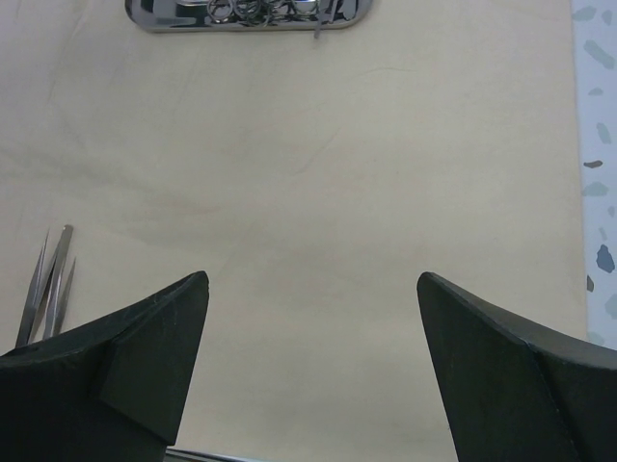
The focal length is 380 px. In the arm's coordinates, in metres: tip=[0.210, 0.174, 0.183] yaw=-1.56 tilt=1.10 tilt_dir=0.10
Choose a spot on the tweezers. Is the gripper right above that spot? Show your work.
Tweezers: pixel (48, 294)
Where the gripper would land: (346, 301)
Offset right in the image ≈ -0.272 m
Offset up in the image ≈ 0.006 m
Image right, in the arm's axes = (cos(yaw), sin(yaw)) = (cos(-1.56), sin(-1.56)) = (0.011, -1.000)
Image up, in the arm's axes = (-sin(yaw), cos(yaw)) = (1.000, 0.011)
Move = offset right × image right + offset up × image up = -0.272 × (0.011, -1.000) + 0.006 × (1.000, 0.011) = (0.003, 0.272) m
Target = tip + move = (0.210, 0.174) + (0.003, 0.272) = (0.213, 0.446) m
Length of the move = √(0.003² + 0.272²) = 0.272 m
Lined up (within 0.02 m)? 0.272 ≥ 0.02, so no
